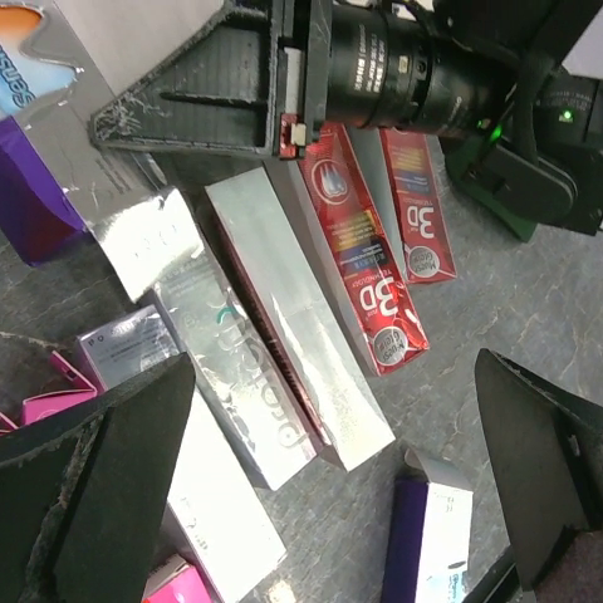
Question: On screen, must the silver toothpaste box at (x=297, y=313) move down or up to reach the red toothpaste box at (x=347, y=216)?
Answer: up

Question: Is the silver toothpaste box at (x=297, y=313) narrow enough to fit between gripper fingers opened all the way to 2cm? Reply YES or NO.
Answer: NO

